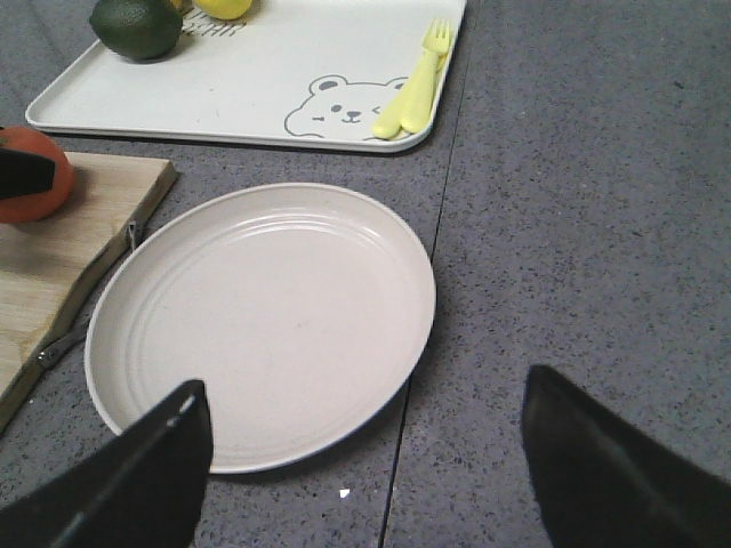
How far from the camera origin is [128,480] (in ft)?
0.255

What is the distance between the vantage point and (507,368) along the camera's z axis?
30.1cm

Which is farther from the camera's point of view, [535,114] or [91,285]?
[535,114]

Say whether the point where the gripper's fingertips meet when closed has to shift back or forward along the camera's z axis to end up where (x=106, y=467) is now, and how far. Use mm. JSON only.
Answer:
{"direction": "back", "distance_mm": 36}

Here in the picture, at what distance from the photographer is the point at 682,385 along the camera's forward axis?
0.929 ft

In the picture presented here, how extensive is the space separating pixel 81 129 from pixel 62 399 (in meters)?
0.268

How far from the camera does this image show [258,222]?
38.8cm

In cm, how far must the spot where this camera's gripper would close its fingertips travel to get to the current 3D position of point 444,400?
18.6

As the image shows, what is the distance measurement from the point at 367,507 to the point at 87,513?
21.4 centimetres

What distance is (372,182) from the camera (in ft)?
1.369

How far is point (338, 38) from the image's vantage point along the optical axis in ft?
1.839

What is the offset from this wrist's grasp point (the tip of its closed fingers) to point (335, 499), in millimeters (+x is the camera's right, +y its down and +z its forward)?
(-16, 81, 151)

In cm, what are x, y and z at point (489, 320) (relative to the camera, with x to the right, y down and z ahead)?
(7.3, 3.4, 32.3)

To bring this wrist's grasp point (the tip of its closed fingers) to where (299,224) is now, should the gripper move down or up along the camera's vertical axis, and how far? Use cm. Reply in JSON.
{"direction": "up", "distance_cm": 5.7}

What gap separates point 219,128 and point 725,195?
381mm

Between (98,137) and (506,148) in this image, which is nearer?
(506,148)

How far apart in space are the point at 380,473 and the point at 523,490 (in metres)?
0.066

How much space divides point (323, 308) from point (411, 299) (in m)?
0.055

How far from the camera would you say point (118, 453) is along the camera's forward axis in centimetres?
8.4

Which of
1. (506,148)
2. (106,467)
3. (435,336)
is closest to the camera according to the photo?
(106,467)

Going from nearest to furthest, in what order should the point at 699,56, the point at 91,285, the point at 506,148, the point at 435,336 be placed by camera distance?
the point at 435,336, the point at 91,285, the point at 506,148, the point at 699,56

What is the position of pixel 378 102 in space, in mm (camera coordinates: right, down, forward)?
(14, -135, 479)

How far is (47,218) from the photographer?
41.0cm

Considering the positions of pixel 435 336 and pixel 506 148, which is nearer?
pixel 435 336

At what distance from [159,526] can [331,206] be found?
0.302 m

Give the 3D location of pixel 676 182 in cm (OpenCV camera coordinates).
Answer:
(20.9, -5.2, 37.7)

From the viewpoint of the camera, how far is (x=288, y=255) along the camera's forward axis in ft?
1.222
